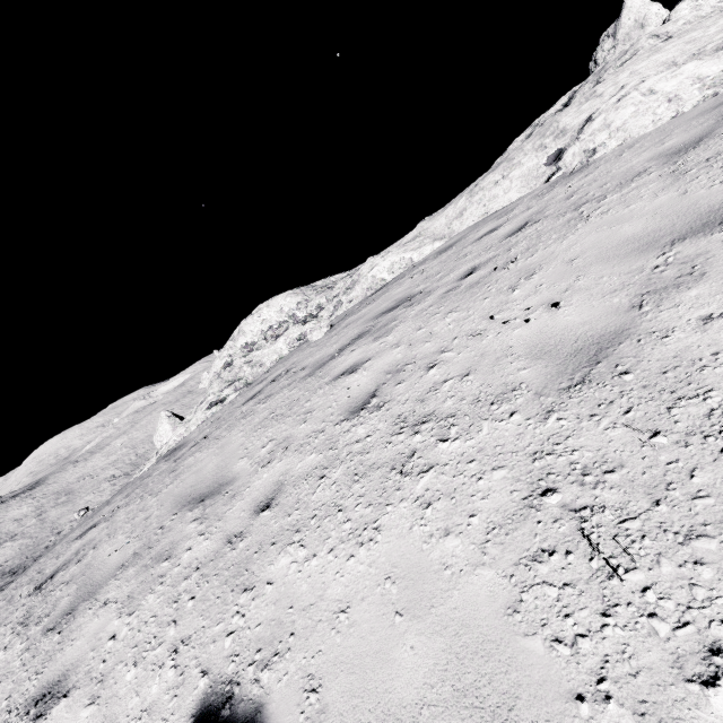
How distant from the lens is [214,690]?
2236 millimetres

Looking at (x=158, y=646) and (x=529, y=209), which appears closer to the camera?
(x=158, y=646)

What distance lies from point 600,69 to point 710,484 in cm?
1886

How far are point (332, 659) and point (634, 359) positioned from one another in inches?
102

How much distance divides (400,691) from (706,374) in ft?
7.57

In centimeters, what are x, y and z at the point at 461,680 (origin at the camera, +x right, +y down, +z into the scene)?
(44, 140, 159)

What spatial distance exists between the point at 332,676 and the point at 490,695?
851mm

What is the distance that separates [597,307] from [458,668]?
9.00 ft

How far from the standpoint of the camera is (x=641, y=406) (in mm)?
2102

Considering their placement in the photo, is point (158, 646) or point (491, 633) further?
point (158, 646)

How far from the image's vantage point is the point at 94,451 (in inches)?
2687

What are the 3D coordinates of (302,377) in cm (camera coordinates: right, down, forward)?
(-100, 28, 612)

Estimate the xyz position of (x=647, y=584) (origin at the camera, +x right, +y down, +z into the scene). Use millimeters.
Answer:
(1172, 913, 1479)

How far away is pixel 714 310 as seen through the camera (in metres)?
2.32

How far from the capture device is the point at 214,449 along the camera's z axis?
5727 mm

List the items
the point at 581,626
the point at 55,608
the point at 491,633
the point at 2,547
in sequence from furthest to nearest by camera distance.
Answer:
the point at 2,547 → the point at 55,608 → the point at 491,633 → the point at 581,626

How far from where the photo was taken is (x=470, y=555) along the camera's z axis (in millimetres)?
1996

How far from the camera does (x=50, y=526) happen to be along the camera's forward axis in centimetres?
4431

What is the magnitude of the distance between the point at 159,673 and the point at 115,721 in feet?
1.14

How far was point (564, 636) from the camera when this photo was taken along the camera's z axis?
59.2 inches

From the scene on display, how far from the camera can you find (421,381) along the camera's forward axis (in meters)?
3.67

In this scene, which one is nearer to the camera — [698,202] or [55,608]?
[698,202]

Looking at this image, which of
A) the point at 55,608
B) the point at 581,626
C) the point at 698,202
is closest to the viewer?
the point at 581,626
